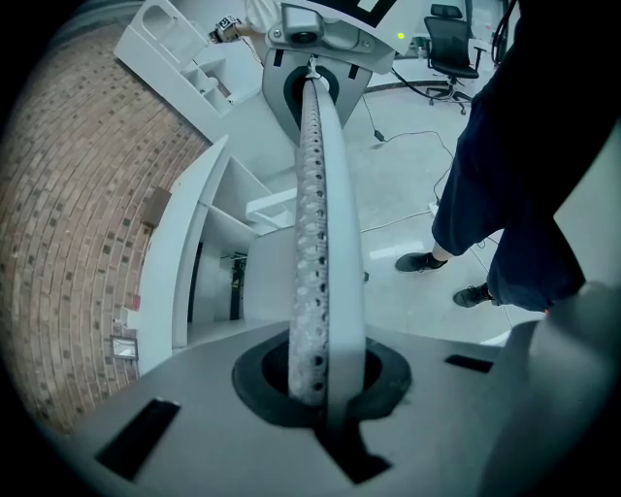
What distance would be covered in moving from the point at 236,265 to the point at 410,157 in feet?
5.345

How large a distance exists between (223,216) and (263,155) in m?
0.982

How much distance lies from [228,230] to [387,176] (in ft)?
3.540

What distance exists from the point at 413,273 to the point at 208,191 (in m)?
1.046

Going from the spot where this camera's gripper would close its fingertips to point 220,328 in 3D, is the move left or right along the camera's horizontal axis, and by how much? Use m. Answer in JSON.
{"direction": "left", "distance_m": 0.509}

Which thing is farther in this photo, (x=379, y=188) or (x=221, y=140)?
(x=379, y=188)

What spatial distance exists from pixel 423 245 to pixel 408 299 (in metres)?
0.318

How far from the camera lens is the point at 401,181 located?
0.878 m

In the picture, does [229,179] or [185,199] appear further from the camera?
[229,179]

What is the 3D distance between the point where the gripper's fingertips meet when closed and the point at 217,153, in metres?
0.678

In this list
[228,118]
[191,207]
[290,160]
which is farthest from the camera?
[290,160]

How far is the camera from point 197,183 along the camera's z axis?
453 mm

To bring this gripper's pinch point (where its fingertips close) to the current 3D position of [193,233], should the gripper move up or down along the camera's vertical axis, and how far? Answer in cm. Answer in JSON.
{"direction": "up", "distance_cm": 9.7}

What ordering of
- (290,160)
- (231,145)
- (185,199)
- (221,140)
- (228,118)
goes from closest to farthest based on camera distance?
(185,199) → (221,140) → (228,118) → (231,145) → (290,160)

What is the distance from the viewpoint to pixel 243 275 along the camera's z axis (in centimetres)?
112.1

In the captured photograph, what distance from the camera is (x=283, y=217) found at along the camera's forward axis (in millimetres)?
1065

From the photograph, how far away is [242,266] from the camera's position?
1.131 metres

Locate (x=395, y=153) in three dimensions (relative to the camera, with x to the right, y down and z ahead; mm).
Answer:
(653, -729, 957)

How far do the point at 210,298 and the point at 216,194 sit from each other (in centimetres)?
66.3

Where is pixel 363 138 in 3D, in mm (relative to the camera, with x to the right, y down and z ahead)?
(461, -981, 1120)

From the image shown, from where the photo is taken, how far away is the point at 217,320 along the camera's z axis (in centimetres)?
84.6

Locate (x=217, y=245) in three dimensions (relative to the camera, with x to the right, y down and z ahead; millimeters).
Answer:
(-632, -6, 879)

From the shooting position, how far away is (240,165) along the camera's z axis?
64.9 cm

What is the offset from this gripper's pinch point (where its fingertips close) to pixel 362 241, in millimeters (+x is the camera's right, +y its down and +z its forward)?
(296, -82, 758)

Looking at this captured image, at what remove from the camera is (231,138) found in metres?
0.986

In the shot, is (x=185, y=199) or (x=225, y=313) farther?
(x=225, y=313)

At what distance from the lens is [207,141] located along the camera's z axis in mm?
976
